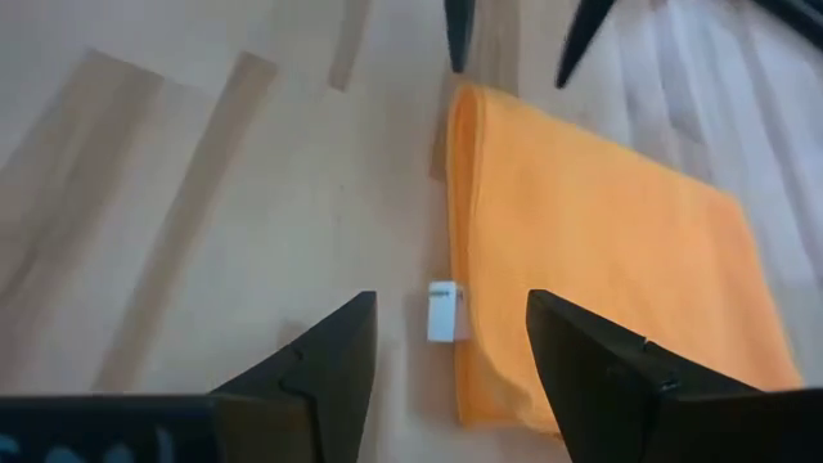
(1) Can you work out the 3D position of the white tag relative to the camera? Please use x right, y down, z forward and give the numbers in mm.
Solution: 14, 36, 154
